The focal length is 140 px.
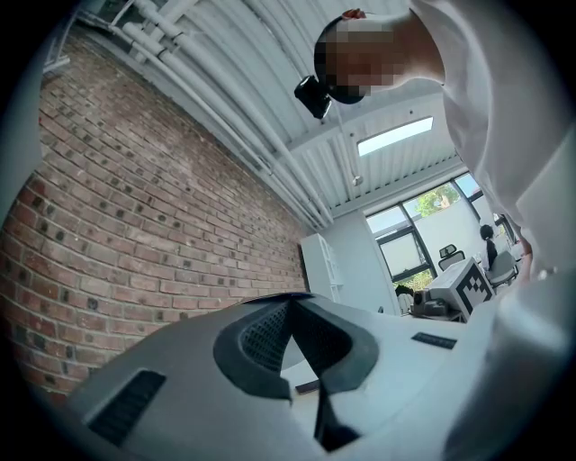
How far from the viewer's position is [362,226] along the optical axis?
103.66 inches

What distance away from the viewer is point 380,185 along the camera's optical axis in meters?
2.532

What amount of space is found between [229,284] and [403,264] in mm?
3091

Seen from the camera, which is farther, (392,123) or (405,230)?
(405,230)

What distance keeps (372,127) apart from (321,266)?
1.984 metres

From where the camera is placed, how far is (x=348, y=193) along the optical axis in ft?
8.640

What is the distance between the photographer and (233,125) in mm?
976

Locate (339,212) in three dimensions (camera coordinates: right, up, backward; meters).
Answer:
(1.067, 0.390, -2.877)

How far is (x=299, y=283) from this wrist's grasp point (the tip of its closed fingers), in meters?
1.410

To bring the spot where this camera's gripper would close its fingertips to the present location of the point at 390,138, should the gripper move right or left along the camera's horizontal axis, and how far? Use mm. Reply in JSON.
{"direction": "right", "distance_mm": 1160}

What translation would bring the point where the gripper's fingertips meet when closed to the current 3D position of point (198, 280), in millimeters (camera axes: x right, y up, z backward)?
(-450, -184, -445)

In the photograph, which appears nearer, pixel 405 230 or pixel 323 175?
pixel 323 175

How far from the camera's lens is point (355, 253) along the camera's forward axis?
2.480 m

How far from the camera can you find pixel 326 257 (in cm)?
163.5

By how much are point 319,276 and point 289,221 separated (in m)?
0.808

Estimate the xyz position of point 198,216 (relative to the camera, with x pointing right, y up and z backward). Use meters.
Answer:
(-0.519, 0.079, -0.675)

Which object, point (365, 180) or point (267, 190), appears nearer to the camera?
point (267, 190)

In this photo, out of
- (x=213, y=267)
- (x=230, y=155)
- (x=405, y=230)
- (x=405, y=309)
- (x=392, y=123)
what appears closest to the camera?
(x=213, y=267)

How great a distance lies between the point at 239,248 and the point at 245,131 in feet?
3.340

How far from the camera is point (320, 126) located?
1.408 meters

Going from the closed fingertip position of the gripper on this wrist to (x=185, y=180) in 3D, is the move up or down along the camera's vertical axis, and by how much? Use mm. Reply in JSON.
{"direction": "up", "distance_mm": 347}

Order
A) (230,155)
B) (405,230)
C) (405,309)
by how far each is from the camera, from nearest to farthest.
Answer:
(230,155)
(405,309)
(405,230)

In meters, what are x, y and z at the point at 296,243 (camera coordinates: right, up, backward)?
(0.071, -0.169, -1.772)

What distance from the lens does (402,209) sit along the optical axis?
2.533m

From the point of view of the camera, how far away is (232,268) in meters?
0.768

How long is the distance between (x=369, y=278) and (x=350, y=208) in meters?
1.483

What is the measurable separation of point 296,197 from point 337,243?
4.447 ft
